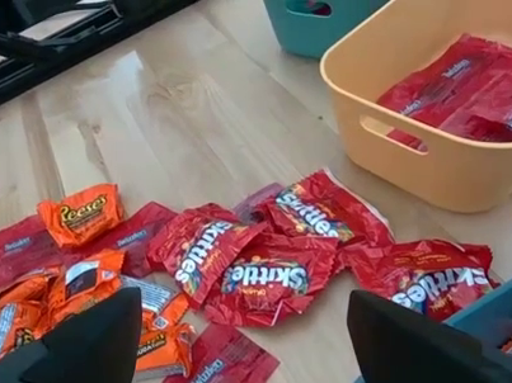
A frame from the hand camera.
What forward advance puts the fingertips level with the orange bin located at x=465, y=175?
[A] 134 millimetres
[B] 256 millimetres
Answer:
[A]
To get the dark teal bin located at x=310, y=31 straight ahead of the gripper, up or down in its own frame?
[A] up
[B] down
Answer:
[A]
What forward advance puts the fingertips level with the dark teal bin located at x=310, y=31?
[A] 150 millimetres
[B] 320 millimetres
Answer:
[B]
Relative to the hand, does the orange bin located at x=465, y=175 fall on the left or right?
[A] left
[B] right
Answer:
[B]
